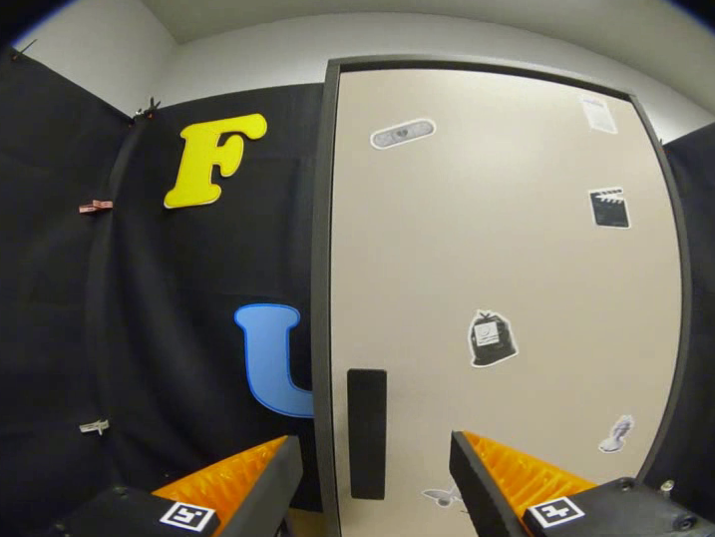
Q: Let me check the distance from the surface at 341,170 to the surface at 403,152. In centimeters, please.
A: That's roughly 6.7 centimeters.
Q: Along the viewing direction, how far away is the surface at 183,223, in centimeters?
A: 79.1 centimeters, roughly.
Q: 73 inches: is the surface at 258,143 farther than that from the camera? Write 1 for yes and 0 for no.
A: 0
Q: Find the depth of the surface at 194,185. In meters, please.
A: The depth is 0.820 meters.
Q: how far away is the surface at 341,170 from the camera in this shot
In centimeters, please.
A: The depth is 31.1 centimeters.
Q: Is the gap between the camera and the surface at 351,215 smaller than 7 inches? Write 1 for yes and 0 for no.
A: 0
